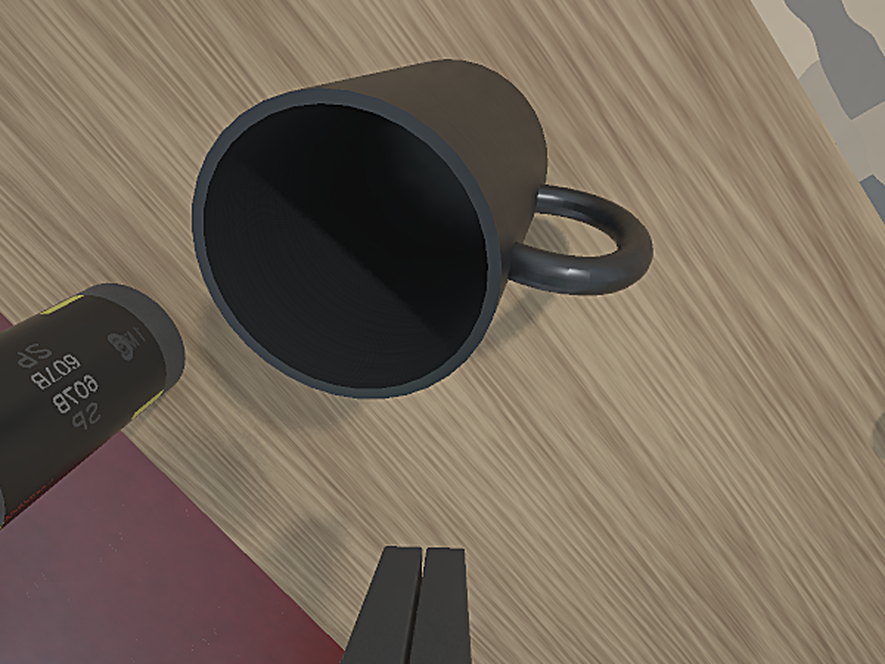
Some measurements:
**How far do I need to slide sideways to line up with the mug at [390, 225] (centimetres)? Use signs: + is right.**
-2.2

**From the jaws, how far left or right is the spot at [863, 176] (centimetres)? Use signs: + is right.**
14.6

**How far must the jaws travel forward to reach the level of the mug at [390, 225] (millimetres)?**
112

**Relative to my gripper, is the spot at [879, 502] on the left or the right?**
right

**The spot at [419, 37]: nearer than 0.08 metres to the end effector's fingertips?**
no

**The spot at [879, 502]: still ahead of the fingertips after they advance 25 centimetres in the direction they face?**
no

